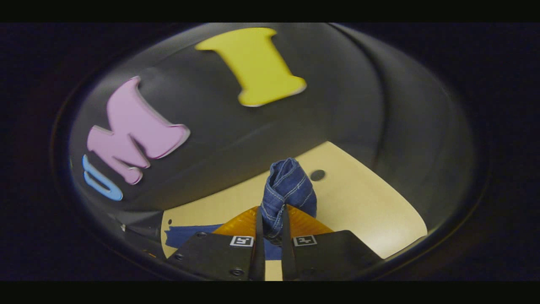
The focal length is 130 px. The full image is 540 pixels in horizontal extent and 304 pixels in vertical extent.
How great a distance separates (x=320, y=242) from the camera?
2.40 inches

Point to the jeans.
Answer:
(289, 181)

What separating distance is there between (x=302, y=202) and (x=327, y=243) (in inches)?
3.49

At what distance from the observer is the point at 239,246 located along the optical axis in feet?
0.197

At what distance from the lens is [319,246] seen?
0.057 metres

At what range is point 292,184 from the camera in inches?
5.79

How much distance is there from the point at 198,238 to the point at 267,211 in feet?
0.261

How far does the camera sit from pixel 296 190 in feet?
0.481

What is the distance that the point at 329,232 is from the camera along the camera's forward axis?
7.8 centimetres

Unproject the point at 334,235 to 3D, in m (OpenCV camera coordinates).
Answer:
(0.046, 0.060, 0.066)

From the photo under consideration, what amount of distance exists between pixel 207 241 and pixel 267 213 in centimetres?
7.4

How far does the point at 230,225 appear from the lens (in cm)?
9.6

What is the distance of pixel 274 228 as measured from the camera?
11.3 cm

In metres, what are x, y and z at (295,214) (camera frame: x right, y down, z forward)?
(0.025, 0.060, 0.117)

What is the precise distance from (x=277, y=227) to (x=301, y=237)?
44 millimetres
